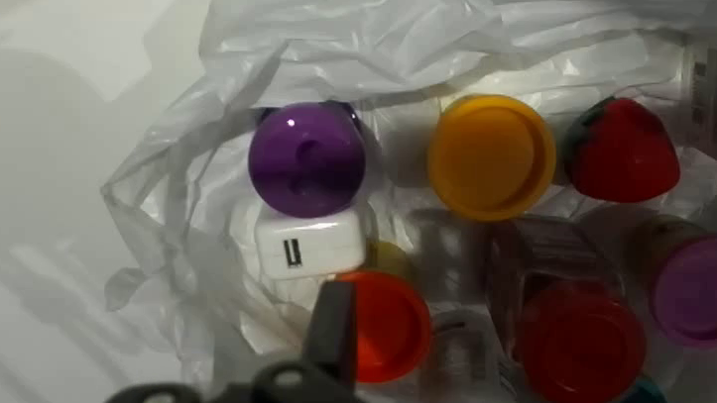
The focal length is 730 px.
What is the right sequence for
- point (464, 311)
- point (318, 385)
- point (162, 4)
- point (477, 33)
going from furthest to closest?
point (464, 311) > point (162, 4) > point (477, 33) > point (318, 385)

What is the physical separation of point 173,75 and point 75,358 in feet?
0.510

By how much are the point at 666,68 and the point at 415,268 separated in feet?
0.481

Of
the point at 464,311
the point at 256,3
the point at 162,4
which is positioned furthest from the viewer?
the point at 464,311

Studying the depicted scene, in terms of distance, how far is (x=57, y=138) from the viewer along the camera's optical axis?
13.57 inches

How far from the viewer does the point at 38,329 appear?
0.375 meters

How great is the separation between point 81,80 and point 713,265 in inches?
11.30

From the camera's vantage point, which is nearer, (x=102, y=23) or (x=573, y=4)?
(x=573, y=4)

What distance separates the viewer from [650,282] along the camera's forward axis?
30.5 centimetres

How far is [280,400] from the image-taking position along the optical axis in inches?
4.36

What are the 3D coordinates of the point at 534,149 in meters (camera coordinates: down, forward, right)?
(-0.021, 0.284, 0.070)

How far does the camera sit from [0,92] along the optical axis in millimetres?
340

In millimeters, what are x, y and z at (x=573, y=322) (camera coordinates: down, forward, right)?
(43, 252, 76)

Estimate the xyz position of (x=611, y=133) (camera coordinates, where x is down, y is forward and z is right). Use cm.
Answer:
(-2.9, 29.6, 10.5)

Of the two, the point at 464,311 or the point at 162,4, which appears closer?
the point at 162,4

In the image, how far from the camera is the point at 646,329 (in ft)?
1.130

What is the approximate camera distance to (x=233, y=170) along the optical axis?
0.336m

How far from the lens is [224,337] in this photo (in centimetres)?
30.6

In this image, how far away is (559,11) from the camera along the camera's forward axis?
277 millimetres

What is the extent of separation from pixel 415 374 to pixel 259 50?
0.539 ft

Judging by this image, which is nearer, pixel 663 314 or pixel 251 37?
pixel 251 37

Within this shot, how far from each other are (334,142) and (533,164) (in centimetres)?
7.9

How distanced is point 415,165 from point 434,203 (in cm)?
2.1
